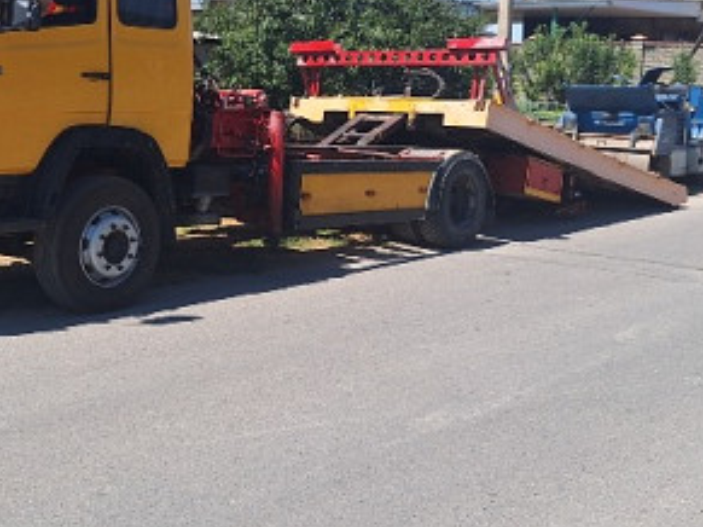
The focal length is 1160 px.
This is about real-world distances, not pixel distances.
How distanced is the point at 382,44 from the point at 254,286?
8.46 metres

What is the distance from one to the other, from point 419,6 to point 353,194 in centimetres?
798

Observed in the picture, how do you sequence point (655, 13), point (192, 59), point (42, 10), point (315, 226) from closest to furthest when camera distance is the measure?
point (42, 10) < point (192, 59) < point (315, 226) < point (655, 13)

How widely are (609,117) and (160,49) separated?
10015 millimetres

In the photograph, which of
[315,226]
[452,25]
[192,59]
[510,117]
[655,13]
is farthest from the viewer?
[655,13]

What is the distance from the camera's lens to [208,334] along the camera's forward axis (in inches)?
294

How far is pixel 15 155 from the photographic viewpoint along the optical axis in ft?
23.4

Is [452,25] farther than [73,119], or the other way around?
[452,25]

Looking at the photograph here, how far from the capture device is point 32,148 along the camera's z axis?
23.7 ft

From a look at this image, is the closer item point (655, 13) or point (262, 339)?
point (262, 339)

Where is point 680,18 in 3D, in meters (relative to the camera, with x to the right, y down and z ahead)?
(13.20, -9.92, 47.39)

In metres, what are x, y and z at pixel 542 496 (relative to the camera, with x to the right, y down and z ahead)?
(0.75, 0.92, 4.89)

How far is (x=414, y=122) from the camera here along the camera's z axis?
1203 centimetres

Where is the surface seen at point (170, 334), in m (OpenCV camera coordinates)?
(-1.16, 0.45, 7.44)

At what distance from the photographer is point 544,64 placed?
3259cm

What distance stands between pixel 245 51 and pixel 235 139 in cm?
732

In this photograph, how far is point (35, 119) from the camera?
720 centimetres

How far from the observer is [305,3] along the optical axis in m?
16.8

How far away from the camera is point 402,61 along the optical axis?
11.6 m

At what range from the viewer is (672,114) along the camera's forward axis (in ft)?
54.2

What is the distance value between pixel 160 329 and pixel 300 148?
3.20 meters

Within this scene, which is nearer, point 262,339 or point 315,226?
point 262,339

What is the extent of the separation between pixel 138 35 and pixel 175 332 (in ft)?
6.79
